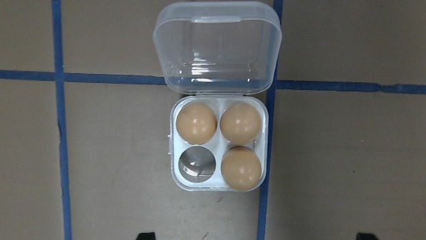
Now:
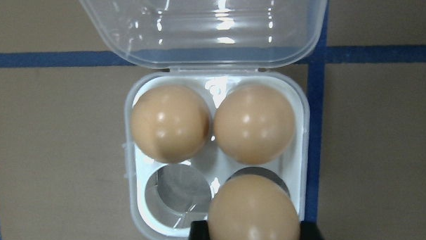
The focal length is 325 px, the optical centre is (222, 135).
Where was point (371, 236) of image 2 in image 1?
[299, 183]
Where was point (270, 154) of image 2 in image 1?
[249, 139]
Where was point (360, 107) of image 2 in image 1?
[294, 113]
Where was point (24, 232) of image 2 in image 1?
[89, 189]
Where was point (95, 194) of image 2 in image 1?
[138, 163]
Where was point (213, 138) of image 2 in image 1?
[219, 132]
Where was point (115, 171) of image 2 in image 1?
[152, 149]
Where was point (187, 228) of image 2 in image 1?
[201, 182]
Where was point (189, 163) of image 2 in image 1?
[203, 144]
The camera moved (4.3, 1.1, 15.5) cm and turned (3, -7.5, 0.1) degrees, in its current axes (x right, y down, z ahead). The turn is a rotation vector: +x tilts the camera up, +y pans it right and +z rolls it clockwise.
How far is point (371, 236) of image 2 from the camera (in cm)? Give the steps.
In image 1: (299, 183)
Lens distortion: small
Without the rotation = (299, 183) rotated by (-3, 7.5, -0.1) degrees = (347, 203)
Shift in y = 203 − 236 = -33 px
Pixels from centre = 203 − 135 = 68 px
Depth = (focal length × move down − pixels from centre × move ahead) ÷ shift = (325 × 1.1 − 68 × 15.5) ÷ (-33) = (357.5 − 1054) ÷ (-33) = -696.5 ÷ (-33) = 21.1 cm
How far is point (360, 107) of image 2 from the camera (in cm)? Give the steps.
In image 1: (294, 113)
Lens distortion: small
Without the rotation = (294, 113) rotated by (-3, 7.5, -0.1) degrees = (340, 129)
Shift in y = 129 − 107 = 22 px
Pixels from centre = 129 − 135 = -6 px
Depth = (focal length × move down − pixels from centre × move ahead) ÷ shift = (325 × 1.1 − (-6) × 15.5) ÷ 22 = (357.5 − (-93)) ÷ 22 = 450.5 ÷ 22 = 20.5 cm
